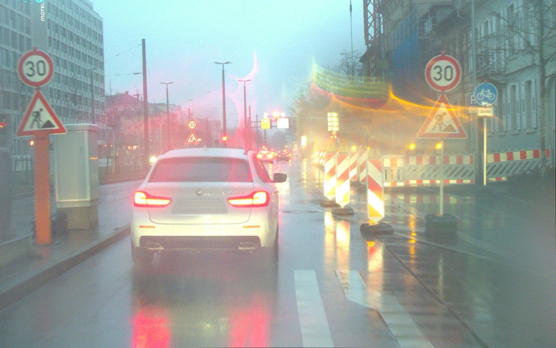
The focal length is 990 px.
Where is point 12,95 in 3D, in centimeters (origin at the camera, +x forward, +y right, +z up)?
(1570, -417, 117)

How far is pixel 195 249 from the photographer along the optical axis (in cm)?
1115

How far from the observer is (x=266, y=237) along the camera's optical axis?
11.2m

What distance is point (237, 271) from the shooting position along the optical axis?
11.1 meters

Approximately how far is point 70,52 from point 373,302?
21.5 ft

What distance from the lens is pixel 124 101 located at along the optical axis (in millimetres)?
15909

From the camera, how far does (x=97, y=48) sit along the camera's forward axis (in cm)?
1586

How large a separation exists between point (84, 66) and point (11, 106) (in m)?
1.30

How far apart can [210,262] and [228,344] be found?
3.01 ft

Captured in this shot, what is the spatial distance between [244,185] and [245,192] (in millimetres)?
87

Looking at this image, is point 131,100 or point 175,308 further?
point 131,100

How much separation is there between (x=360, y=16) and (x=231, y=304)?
693cm

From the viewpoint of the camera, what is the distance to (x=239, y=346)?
1103 centimetres

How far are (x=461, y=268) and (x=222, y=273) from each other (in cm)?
1958

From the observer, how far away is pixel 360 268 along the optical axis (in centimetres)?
1709

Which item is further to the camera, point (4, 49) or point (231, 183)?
point (4, 49)

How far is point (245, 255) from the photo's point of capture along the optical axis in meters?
11.3

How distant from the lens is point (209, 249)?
11143 mm

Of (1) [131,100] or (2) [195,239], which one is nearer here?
(2) [195,239]

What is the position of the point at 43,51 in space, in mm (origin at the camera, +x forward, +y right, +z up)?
(15774, -3709, 1873)

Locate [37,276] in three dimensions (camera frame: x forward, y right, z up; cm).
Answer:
(1058, -254, -112)
